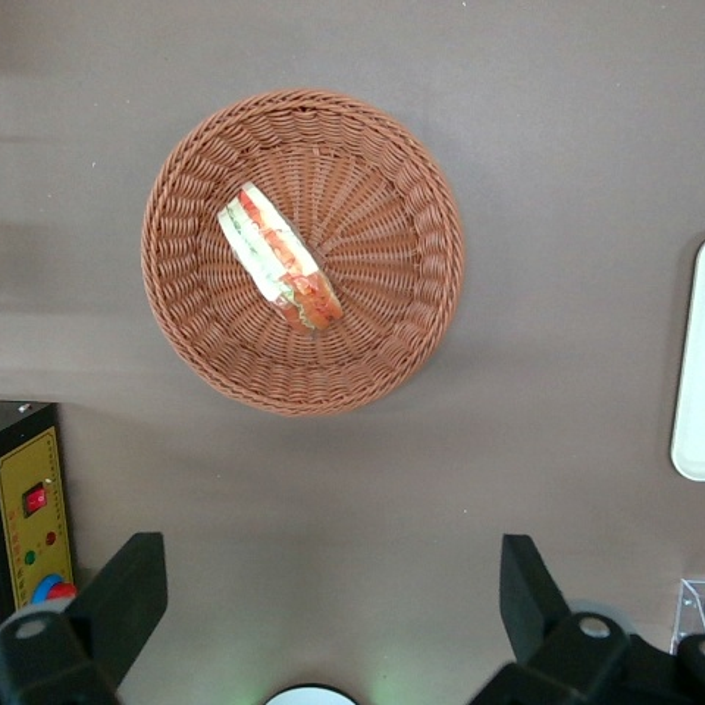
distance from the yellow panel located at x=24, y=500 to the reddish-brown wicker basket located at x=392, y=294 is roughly 41.8 cm
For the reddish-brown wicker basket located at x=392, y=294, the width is 29.3 cm.
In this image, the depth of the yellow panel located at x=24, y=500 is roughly 56.0 cm.
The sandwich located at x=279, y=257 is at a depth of 46.4 cm.
